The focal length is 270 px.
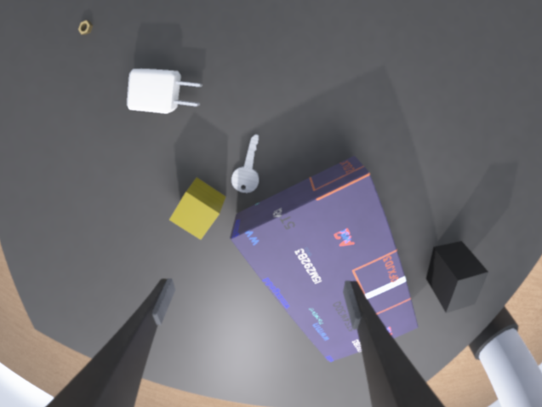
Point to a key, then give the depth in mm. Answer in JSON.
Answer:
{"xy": [247, 170], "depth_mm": 190}

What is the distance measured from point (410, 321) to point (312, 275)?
12.1cm

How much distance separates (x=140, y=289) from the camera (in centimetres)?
25.1

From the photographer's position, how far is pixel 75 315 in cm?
28.6

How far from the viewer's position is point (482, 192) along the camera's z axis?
7.71 inches

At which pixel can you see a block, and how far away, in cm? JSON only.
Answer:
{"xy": [198, 209], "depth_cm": 17.8}

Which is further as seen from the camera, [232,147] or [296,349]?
[296,349]

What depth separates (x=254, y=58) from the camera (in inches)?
6.23

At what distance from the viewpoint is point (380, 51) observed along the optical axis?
0.501 feet

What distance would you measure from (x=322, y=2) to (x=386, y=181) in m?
0.136

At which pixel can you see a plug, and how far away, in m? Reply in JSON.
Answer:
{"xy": [156, 90], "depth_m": 0.150}

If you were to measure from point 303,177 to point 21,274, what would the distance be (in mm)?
397

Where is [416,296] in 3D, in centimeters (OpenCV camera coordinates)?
(15.5, 10.0, 25.1)

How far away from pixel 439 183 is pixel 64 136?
315 millimetres

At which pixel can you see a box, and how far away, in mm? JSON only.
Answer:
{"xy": [326, 253], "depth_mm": 182}

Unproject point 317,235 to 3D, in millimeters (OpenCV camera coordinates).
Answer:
(30, 21, 175)

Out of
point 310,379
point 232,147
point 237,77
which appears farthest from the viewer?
point 310,379

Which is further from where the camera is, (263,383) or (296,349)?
(263,383)

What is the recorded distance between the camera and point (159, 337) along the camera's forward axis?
0.950ft

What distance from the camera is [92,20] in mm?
140

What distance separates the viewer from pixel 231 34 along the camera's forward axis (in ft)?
0.495

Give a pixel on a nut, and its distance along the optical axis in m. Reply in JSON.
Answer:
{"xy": [82, 26], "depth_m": 0.139}
